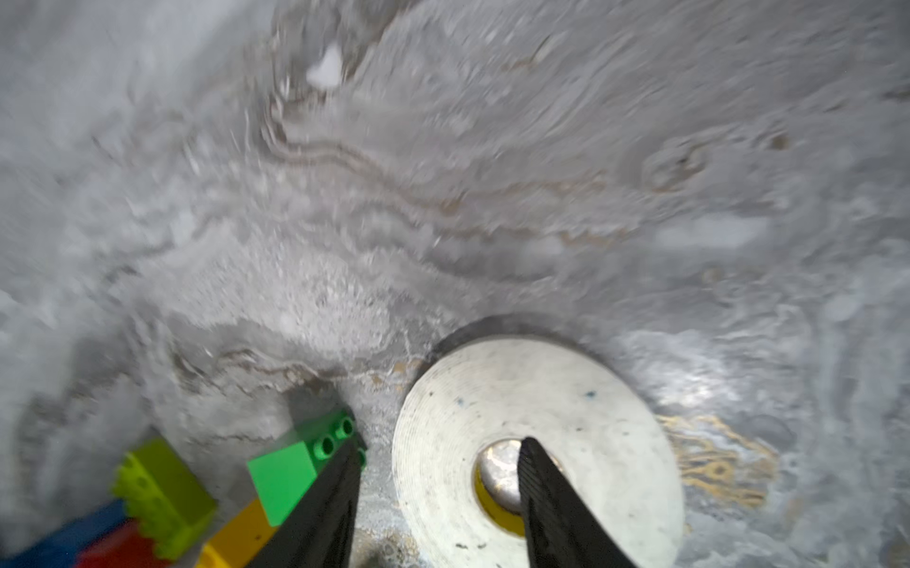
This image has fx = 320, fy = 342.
Compared with the jaws, is the white tape roll at (541, 393) on the left or the right?
1. left 2. right
Answer: 2. right
Which side of the fingers is the green brick at (291, 466) on, and how far over?
1. 3 in to the right 2. 3 in to the left
Answer: 2. 3 in to the left
please estimate depth for the green brick at (291, 466)
1. 6 in 2. 3 in 3. 10 in 4. 18 in
Answer: 1. 6 in
